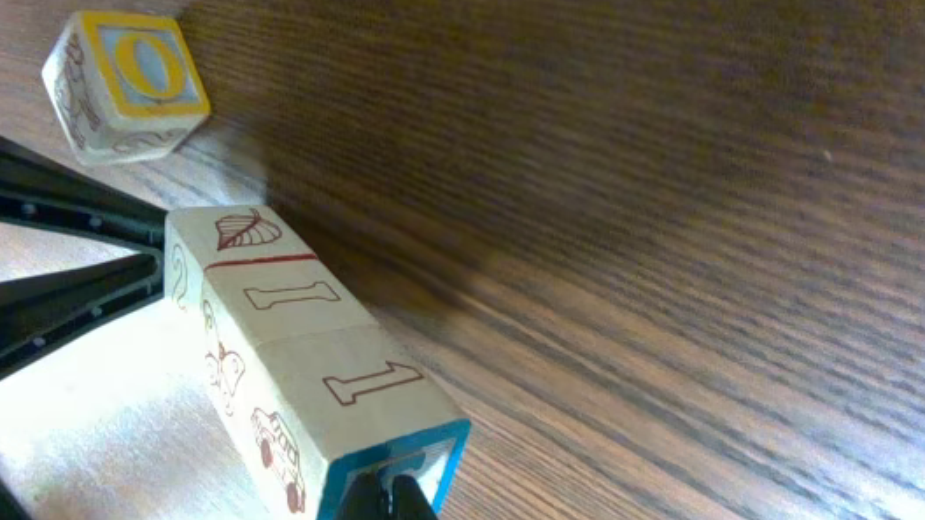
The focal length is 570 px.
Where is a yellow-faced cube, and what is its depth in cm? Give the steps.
Position in the image: (123, 84)
Opposite edges: (57, 109), (190, 55)
Apparent span = √((190 − 57)² + (109 − 55)²) = 144 px
True span ≈ 4.1 cm
Depth = focal length × true span / apparent span = 570 × 4.1 / 144 = 16.2 cm
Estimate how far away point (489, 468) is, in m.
0.141
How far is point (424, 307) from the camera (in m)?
0.141
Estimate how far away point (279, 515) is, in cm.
10.4
